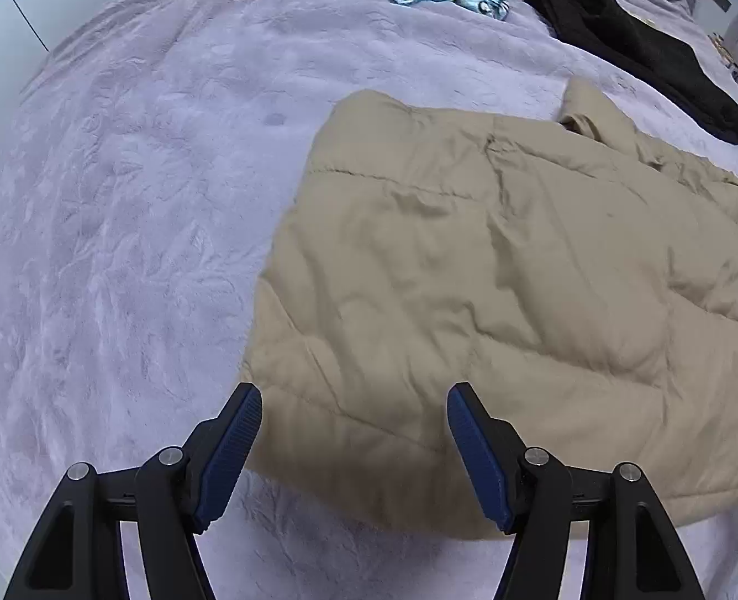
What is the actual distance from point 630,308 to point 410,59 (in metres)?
0.282

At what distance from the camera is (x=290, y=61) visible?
0.269m

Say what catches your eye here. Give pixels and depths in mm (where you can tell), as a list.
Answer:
- beige quilted jacket (505, 282): 144 mm
- lilac bedspread (101, 226): 215 mm
- black garment (637, 50)

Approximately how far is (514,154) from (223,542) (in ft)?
0.939

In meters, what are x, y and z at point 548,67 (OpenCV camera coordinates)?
(0.207, -0.261, 0.280)

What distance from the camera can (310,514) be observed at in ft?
0.555

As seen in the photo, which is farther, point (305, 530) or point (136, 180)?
point (136, 180)

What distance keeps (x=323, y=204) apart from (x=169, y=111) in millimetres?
231

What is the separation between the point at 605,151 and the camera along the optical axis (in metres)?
0.176

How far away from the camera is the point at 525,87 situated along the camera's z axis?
275 millimetres

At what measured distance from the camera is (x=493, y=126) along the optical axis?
7.16 inches

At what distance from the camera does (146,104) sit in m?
0.255

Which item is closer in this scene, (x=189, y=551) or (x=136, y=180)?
(x=189, y=551)

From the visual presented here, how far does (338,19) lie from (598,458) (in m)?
0.435

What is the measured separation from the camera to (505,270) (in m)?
0.145

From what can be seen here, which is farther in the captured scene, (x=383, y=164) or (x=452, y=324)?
(x=383, y=164)

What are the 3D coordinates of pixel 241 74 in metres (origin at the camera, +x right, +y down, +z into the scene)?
(-0.123, -0.223, 0.266)

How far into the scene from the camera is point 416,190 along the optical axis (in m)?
0.163
